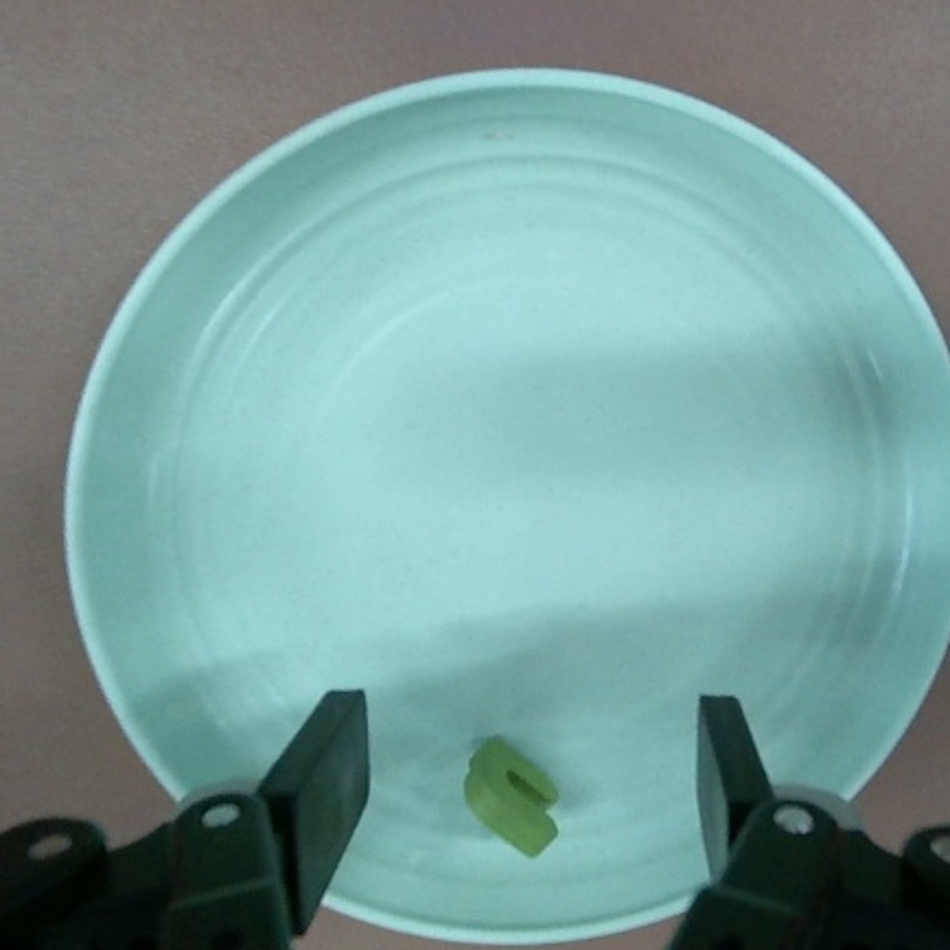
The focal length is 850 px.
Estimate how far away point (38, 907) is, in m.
0.096
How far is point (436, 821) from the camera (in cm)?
21.4
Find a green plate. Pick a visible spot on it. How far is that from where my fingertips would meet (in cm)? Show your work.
Where the fingertips would meet: at (536, 736), depth ≈ 16.4 cm
Green plate: at (526, 412), depth ≈ 20.2 cm
Forward = object depth − fingertip depth = 20.2 − 16.4 = 3.8 cm
Right of the fingertips ≈ -0.5 cm
Down from the fingertips ≈ -6.3 cm
Total distance = √(forward² + right² + down²) = √(3.8² + (-0.5)² + (-6.3)²) = 7.4 cm
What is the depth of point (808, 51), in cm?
20.0
